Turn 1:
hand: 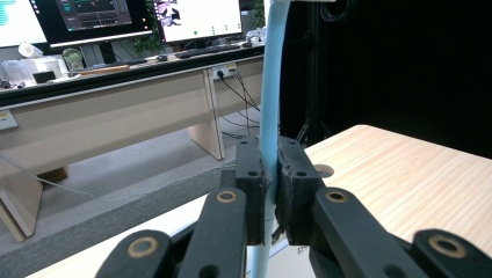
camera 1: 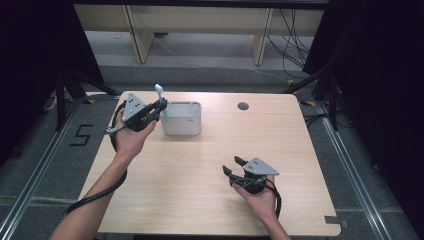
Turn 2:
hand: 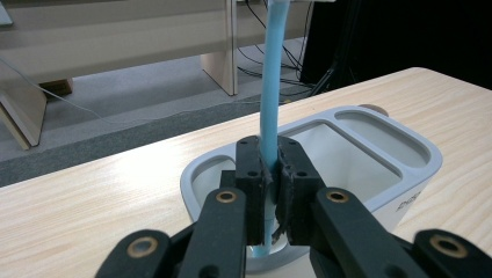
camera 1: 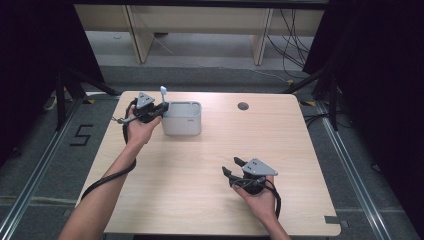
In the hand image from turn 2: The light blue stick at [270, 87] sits 0.087 metres from the camera.
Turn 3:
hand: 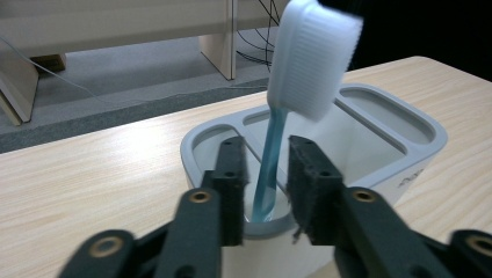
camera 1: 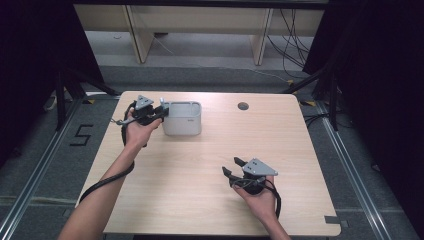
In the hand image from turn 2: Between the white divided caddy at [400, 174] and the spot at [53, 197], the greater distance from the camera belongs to the spot at [53, 197].
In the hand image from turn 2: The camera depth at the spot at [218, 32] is 1.405 metres.
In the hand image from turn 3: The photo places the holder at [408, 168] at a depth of 0.125 metres.
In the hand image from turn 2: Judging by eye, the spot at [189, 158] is 0.311 metres from the camera.
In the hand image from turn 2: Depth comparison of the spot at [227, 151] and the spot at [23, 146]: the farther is the spot at [23, 146].
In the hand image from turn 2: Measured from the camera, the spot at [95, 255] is 0.214 metres away.
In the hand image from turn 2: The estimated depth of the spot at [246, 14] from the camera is 1.400 metres.
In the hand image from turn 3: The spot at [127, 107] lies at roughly 1.416 metres from the camera.
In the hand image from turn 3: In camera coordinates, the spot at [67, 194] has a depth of 0.235 metres.
